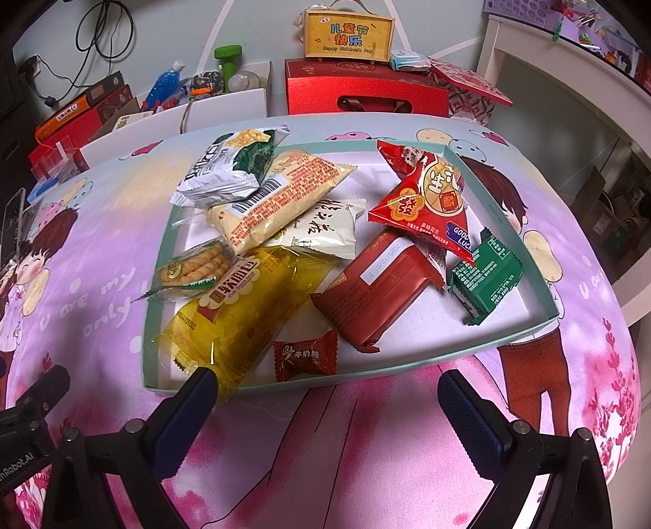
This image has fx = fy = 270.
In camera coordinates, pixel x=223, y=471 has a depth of 11.2 centimeters.
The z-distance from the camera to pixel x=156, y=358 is 14.0 centimeters.
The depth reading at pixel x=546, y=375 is 13.9 centimeters.
